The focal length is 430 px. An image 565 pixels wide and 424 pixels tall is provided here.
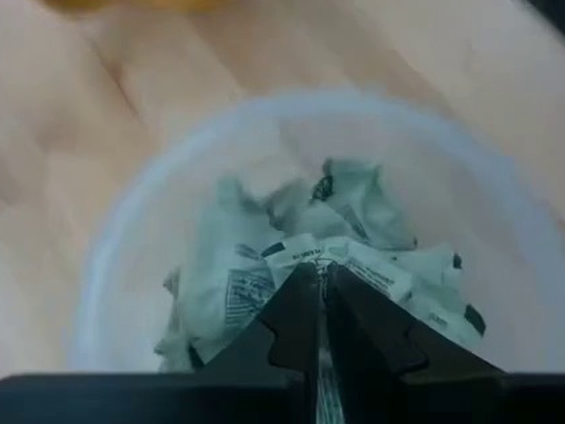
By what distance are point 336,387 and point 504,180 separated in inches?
5.27

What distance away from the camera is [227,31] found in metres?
0.21

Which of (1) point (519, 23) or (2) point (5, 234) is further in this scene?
(1) point (519, 23)

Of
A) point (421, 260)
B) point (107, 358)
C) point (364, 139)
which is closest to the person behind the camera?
point (421, 260)

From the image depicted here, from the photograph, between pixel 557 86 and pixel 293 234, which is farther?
pixel 557 86

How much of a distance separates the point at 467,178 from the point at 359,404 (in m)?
0.14

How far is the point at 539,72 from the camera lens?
198mm

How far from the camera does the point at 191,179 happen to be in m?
0.19

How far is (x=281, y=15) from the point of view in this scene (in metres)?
0.21

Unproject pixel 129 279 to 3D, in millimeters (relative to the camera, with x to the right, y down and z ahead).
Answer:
(-63, 28, 177)

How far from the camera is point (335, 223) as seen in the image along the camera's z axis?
0.384 ft

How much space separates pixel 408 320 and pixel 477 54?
17.3 cm

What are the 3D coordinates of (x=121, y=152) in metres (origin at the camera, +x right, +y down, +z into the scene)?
(-0.072, -0.027, 0.192)

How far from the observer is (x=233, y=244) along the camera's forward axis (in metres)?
0.11

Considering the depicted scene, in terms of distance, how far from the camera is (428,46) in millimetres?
204

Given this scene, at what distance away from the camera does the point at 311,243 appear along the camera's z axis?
0.11 m

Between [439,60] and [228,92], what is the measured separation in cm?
10.0

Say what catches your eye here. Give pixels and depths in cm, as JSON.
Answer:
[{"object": "top sachets", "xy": [353, 260], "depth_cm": 10.7}]
